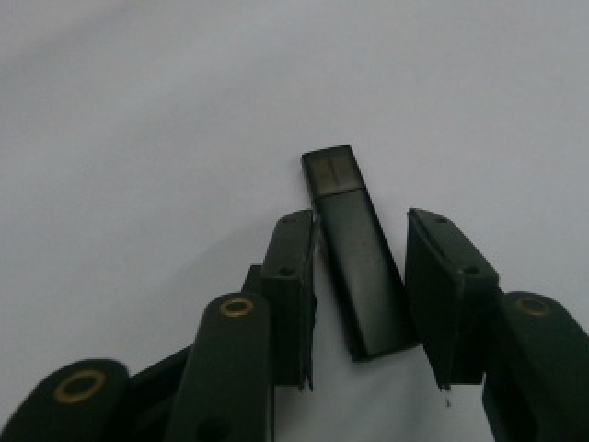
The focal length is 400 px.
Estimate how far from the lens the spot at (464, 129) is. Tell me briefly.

The spot at (464, 129) sits about 0.133 m away.

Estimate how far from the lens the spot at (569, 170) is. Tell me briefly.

The spot at (569, 170) sits about 0.128 m away.

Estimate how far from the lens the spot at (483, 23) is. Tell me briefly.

The spot at (483, 23) sits about 0.153 m away.

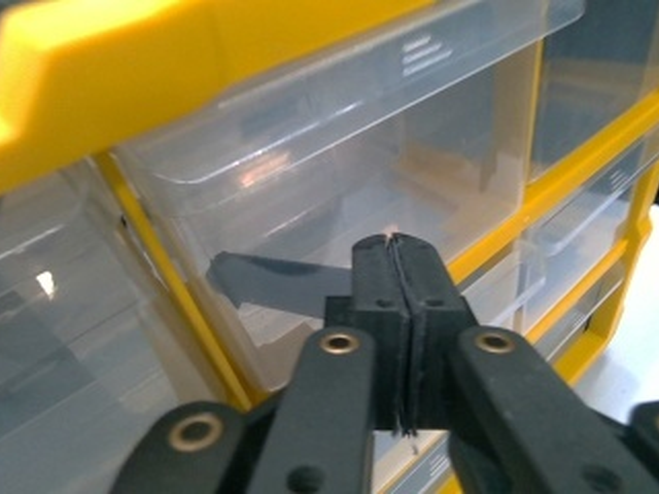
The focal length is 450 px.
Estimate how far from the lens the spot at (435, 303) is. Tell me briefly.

The spot at (435, 303) sits about 0.083 m away.

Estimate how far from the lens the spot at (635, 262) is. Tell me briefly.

The spot at (635, 262) sits about 0.279 m away.

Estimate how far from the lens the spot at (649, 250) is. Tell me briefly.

The spot at (649, 250) sits about 0.414 m away.

